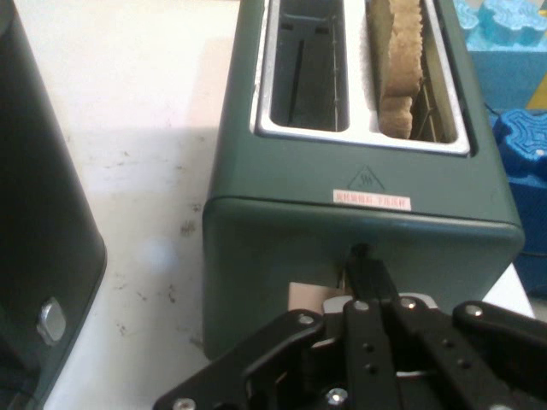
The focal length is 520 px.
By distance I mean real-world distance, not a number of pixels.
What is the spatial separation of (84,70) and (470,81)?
34.9 centimetres

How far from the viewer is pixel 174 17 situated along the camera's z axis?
1.765 ft

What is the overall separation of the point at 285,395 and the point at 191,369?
0.634ft

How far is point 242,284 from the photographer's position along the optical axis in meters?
0.231

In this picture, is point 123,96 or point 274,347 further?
point 123,96

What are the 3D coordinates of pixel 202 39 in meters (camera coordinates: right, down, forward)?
(-0.071, -0.165, 0.519)

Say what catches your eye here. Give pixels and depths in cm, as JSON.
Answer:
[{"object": "dark green two-slot toaster", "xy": [359, 222], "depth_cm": 19.5}, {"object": "black coffee machine", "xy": [35, 213], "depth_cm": 24.7}]

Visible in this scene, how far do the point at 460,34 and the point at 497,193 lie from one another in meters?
0.117

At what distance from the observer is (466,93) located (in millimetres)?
248

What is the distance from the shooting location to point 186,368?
31.0cm

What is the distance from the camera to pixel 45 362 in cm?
28.2

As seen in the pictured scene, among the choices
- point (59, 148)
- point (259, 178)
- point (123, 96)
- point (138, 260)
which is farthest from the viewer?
point (123, 96)

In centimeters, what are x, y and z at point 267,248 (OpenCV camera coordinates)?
(-0.2, 1.8, 20.7)

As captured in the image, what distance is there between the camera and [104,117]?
17.20 inches

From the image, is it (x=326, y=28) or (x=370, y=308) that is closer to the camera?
(x=370, y=308)

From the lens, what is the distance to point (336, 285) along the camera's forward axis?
0.228 meters

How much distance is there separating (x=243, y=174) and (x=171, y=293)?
16.5 cm

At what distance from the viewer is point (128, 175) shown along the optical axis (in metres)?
0.400
